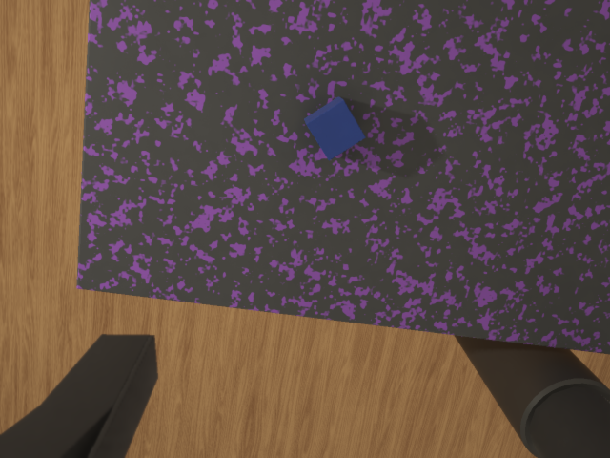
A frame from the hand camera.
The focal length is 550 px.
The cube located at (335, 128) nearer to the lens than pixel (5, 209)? Yes.
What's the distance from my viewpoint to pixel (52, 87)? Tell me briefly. From where the picture was taken, pixel (52, 87) is about 1.11 m away.
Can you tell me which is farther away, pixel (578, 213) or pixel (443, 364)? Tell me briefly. Between pixel (578, 213) and pixel (443, 364), the one lying at greater depth is pixel (443, 364).
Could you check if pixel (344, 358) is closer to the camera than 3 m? Yes.
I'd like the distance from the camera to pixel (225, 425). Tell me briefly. Pixel (225, 425) sits 1.37 m from the camera.
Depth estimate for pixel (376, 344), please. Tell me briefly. Relative to the camera, pixel (376, 344) sits at a depth of 1.33 m.
